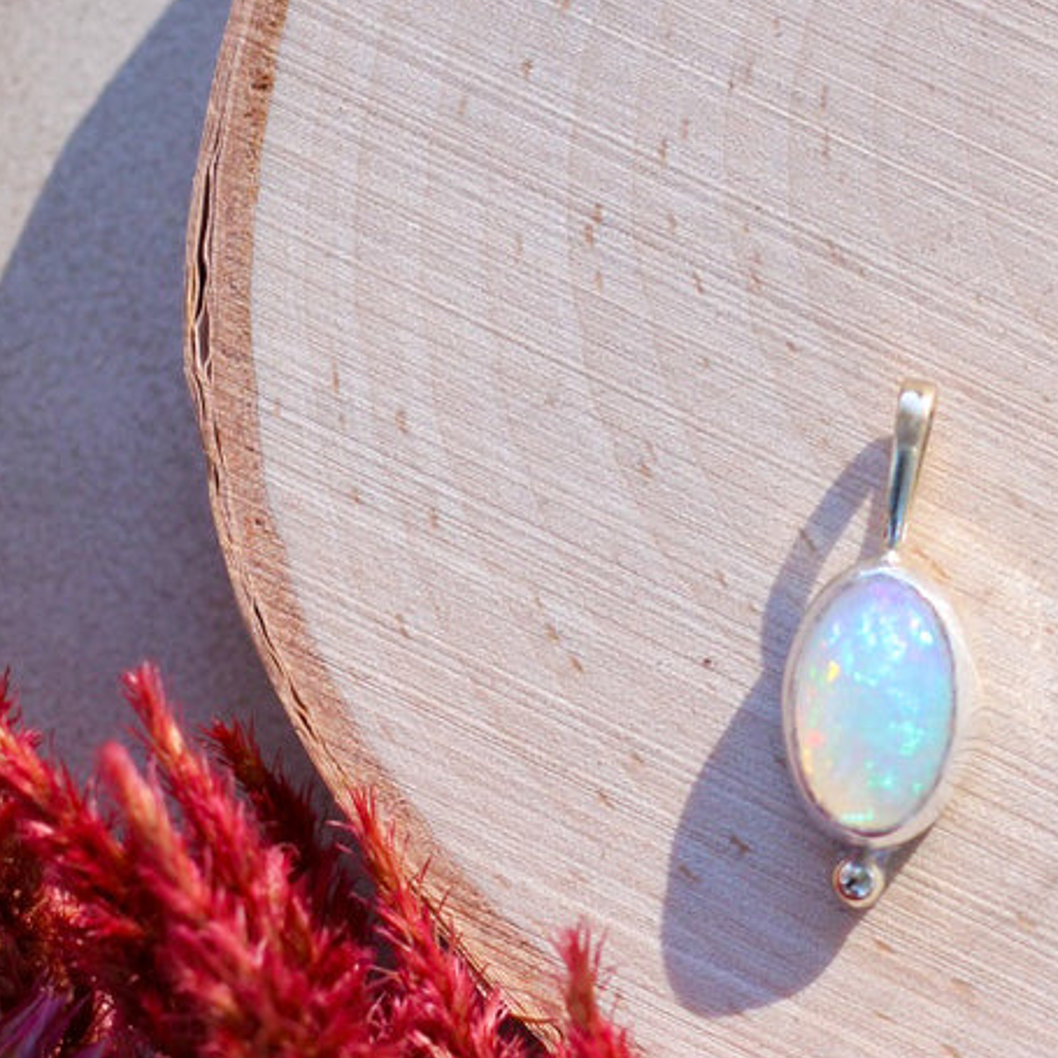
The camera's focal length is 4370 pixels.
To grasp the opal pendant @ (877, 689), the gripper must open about 0.9 centimeters.
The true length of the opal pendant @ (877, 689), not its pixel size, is 2.4 centimeters.
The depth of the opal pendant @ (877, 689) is 20.0 centimeters.
